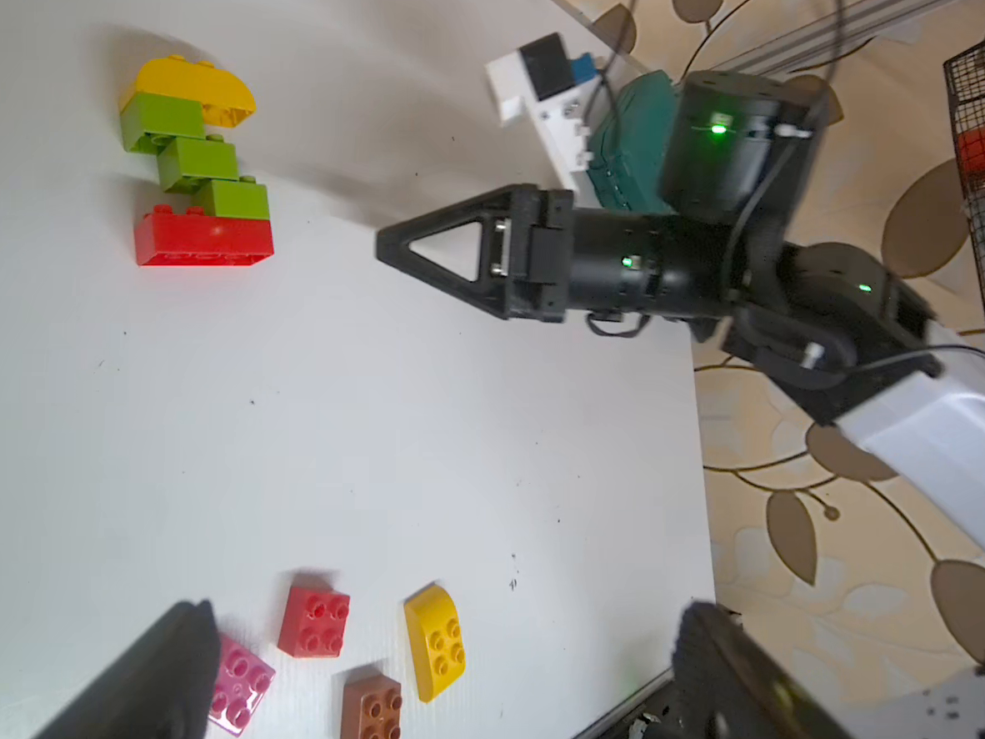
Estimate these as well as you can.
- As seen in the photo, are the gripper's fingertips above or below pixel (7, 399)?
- In the photo, the gripper's fingertips are below pixel (7, 399).
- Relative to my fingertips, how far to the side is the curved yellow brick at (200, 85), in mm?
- Probably 135 mm left.
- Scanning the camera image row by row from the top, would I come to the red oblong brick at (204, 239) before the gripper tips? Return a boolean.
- True.
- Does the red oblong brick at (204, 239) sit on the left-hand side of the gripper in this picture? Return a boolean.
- true
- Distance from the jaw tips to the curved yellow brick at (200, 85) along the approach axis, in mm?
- Roughly 264 mm ahead of the tips.
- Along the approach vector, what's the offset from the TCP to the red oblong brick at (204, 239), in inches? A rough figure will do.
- The red oblong brick at (204, 239): 9 in.
